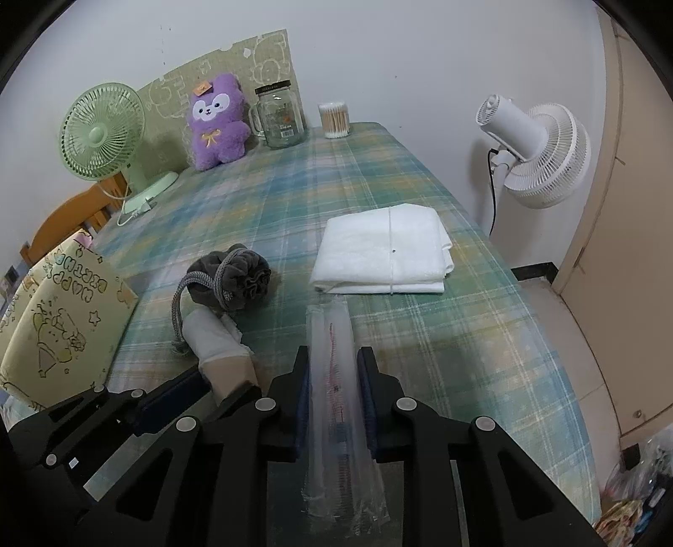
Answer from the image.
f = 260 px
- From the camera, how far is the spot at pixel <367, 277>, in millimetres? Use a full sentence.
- From where the picture was taken, the spot at pixel <367, 277> is about 161 mm away.
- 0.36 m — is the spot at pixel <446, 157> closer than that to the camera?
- No.
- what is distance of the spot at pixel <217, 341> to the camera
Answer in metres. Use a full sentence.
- The spot at pixel <217, 341> is at a depth of 0.138 m.
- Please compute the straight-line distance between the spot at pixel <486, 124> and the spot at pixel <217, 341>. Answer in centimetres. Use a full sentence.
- The vector from the spot at pixel <486, 124> to the spot at pixel <217, 341> has a length of 59.5 cm.
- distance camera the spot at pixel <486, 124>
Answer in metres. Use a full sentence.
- The spot at pixel <486, 124> sits 0.392 m from the camera.
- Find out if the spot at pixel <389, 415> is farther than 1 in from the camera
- Yes.
